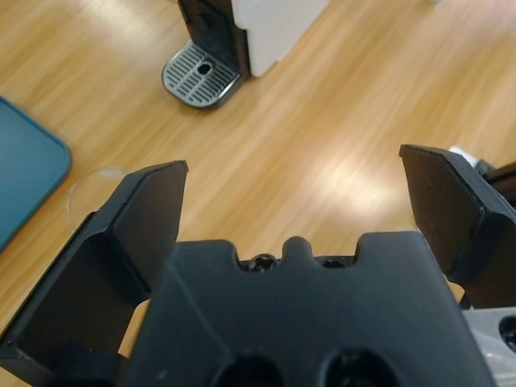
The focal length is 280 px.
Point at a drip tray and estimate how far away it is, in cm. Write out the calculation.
Location: (196, 78)
Edges: (170, 60), (225, 96)
Size in the image = √((225 − 170)² + (96 − 60)²) = 66 px
Physical size ≈ 8.4 cm
Distance from the camera = focal length × physical size ÷ size in the image = 280 × 8.4 ÷ 66 = 35.6 cm
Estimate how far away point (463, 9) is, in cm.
44.8
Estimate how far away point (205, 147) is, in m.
0.356
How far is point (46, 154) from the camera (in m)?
0.333
